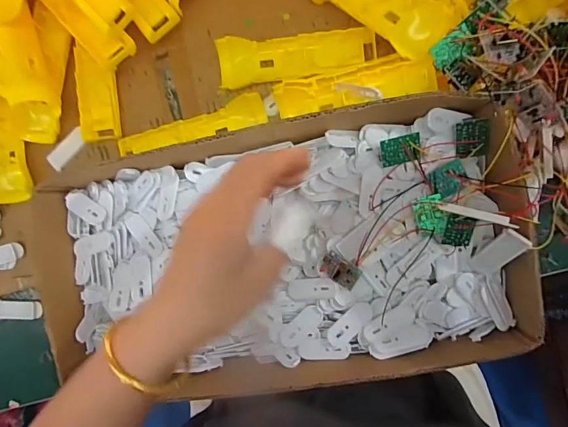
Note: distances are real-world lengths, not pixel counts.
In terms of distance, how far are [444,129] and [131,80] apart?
0.34 m

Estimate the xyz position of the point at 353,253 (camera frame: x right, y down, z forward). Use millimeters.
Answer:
(64, 37, 345)

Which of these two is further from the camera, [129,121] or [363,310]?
[129,121]

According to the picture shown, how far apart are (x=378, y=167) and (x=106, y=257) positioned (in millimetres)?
285

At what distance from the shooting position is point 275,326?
1.191 feet

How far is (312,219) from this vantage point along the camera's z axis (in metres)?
0.36

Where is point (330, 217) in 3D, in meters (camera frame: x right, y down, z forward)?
(0.044, 0.004, 0.354)

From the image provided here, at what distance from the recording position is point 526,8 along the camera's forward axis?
35.8cm

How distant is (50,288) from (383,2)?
422mm

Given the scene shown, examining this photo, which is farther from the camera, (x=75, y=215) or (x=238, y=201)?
(x=75, y=215)

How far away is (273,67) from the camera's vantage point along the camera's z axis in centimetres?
39.9

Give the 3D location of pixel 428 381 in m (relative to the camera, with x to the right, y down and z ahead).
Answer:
(0.152, 0.176, 0.388)

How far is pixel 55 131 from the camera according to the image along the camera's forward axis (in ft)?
1.35

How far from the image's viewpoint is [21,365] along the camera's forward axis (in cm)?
45.4

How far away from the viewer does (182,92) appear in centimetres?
41.9

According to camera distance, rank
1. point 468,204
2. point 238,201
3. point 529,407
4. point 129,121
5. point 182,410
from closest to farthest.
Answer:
point 238,201 < point 468,204 < point 129,121 < point 182,410 < point 529,407

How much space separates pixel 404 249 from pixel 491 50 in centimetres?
18.1

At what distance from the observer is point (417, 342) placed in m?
0.34

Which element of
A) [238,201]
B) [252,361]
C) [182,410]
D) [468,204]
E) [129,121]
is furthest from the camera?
[182,410]

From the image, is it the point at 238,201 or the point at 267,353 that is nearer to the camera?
the point at 238,201

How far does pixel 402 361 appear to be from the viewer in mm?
332

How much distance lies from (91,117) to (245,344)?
300 mm

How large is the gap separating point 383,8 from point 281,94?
4.96 inches
